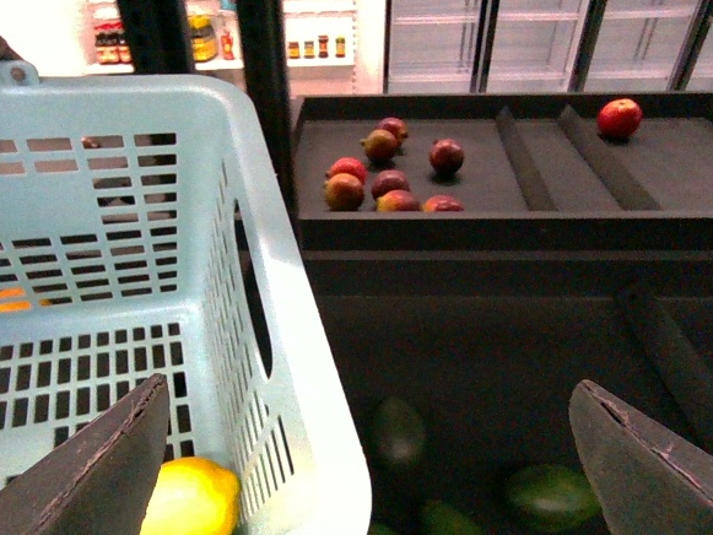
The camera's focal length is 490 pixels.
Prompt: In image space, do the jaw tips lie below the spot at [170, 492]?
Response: No.

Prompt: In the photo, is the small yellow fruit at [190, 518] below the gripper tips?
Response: Yes.

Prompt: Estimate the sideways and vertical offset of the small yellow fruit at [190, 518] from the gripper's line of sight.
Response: 83 mm left and 169 mm down.

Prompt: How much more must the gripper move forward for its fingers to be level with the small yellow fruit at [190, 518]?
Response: Around 87 mm.

